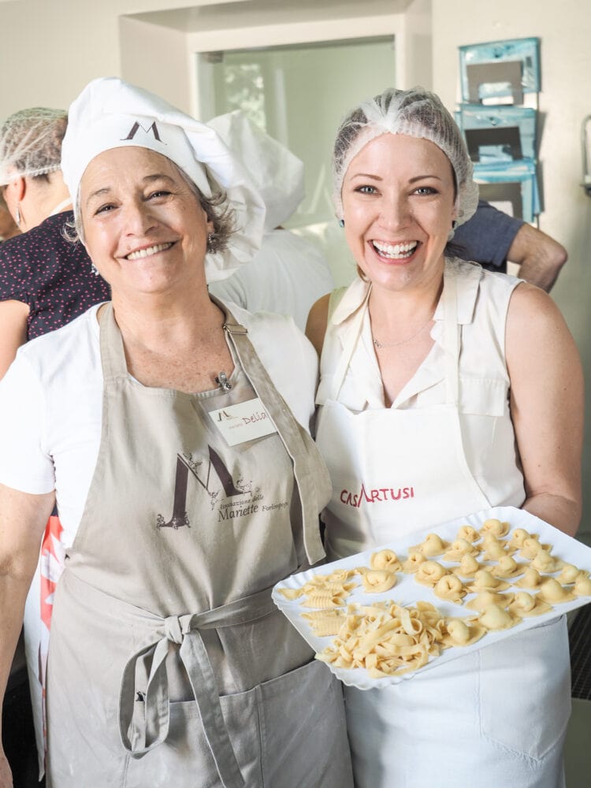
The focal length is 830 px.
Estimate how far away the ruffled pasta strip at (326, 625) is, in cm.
120.3
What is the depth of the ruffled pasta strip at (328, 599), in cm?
125.2
